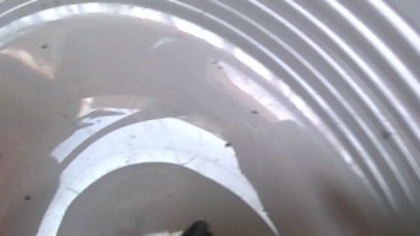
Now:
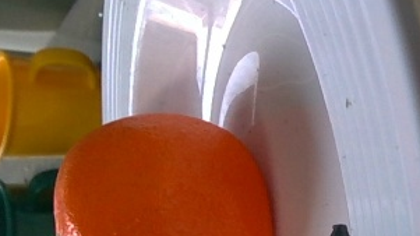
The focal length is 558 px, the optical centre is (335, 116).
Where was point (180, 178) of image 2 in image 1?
out of view
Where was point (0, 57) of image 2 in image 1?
out of view
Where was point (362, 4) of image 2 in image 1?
moved
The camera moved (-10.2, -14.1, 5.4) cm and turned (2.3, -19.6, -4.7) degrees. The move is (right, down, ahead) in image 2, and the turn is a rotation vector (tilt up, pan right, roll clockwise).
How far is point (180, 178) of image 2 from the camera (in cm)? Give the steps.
In image 1: out of view, so can't triangulate
Estimated depth ~ 13.9 cm
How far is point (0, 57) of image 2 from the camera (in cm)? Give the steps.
In image 1: out of view, so can't triangulate
Estimated depth ~ 36.2 cm
